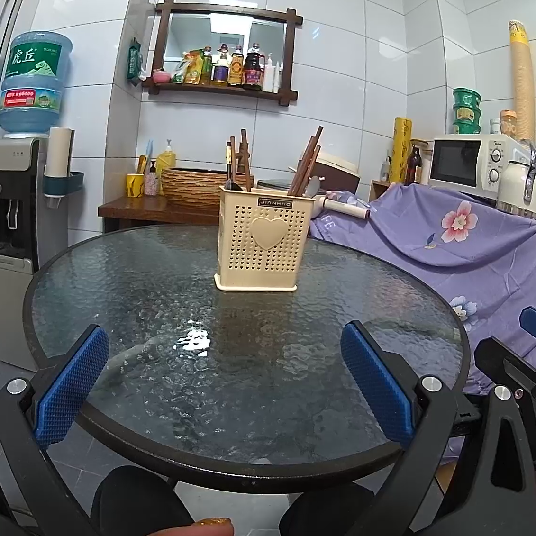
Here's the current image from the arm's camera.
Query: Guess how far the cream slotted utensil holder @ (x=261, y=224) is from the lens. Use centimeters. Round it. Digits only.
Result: 43
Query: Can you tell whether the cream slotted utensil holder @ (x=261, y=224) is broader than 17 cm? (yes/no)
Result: No.
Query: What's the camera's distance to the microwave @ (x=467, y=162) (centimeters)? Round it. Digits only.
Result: 83
